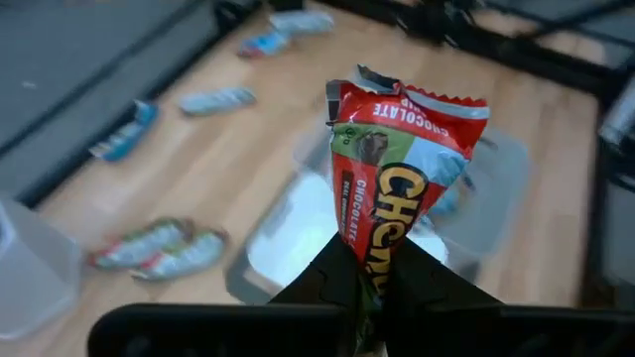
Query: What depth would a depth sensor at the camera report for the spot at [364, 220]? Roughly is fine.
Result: 8 cm
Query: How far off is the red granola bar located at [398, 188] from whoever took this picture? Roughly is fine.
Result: 8 cm
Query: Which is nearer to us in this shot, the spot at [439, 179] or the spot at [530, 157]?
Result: The spot at [439, 179]
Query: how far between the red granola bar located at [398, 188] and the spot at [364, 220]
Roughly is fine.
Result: 1 cm
